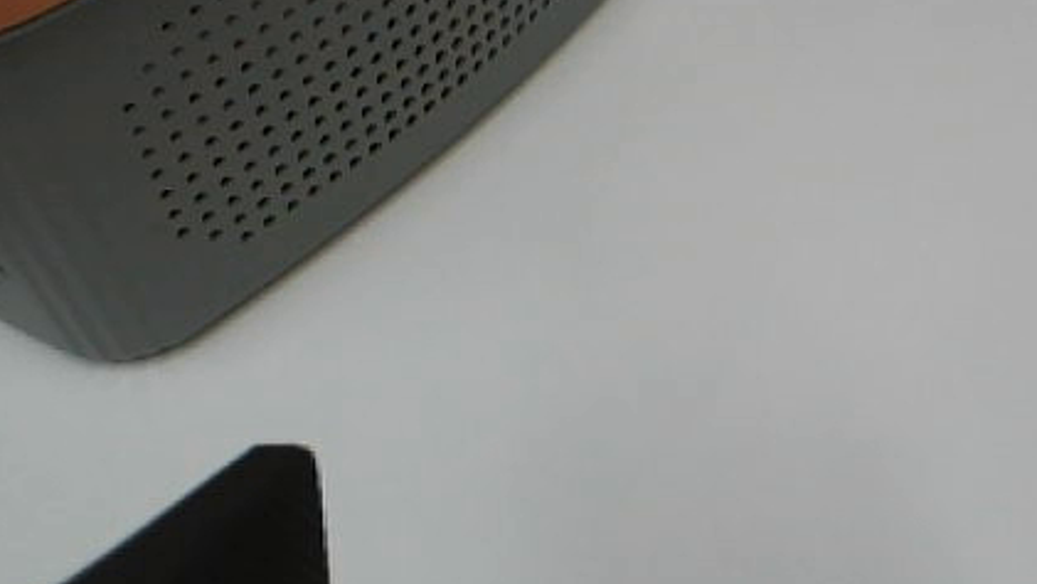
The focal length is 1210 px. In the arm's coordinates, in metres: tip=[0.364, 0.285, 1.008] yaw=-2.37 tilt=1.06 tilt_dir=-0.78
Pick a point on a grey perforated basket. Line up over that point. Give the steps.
Grey perforated basket: at (141, 149)
Going straight down, the gripper lands: below the picture
Error right in the picture ≈ -0.181 m
Error up in the picture ≈ 0.217 m
Picture right, in the arm's axes = (cos(yaw), sin(yaw)) = (cos(-2.37), sin(-2.37)) = (-0.717, -0.697)
Picture up, in the arm's axes = (-sin(yaw), cos(yaw)) = (0.697, -0.717)
Move = error right × picture right + error up × picture up = -0.181 × (-0.717, -0.697) + 0.217 × (0.697, -0.717) = (0.281, -0.029) m
Goal = tip + move = (0.364, 0.285) + (0.281, -0.029) = (0.645, 0.256) m
Distance to move = √(0.281² + (-0.029)²) = 0.282 m
Lined up before the move (within 0.02 m)? 0.282 ≥ 0.02, so no
